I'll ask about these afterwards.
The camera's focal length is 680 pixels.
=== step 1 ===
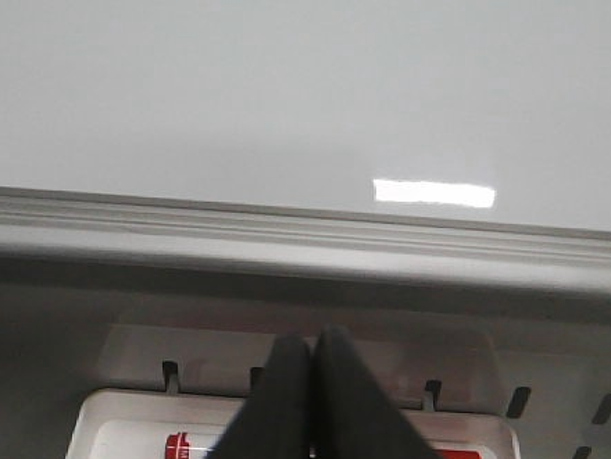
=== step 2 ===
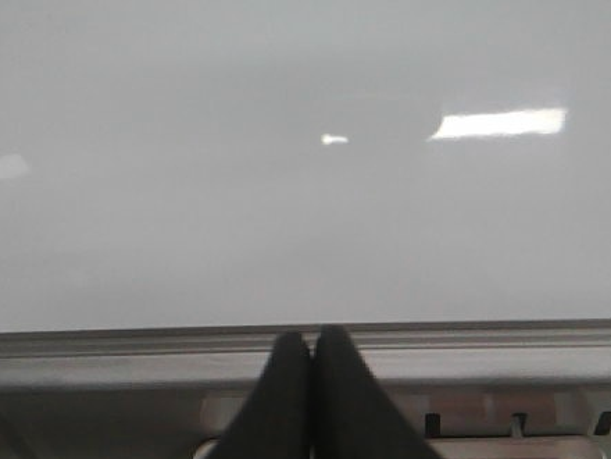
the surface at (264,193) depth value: 8.8 inches.
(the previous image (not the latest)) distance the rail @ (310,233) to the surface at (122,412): 6.7 inches.
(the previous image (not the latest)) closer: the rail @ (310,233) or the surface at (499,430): The rail @ (310,233).
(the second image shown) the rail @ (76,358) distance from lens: 9.1 inches.
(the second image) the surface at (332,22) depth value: 8.5 inches.
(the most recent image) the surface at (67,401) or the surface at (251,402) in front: The surface at (251,402).
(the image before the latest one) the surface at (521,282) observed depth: 8.0 inches.
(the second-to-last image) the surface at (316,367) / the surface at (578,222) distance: 5.4 inches.
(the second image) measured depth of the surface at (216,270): 8.9 inches.
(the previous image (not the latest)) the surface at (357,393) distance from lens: 3.6 inches.
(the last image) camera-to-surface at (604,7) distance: 8.1 inches.
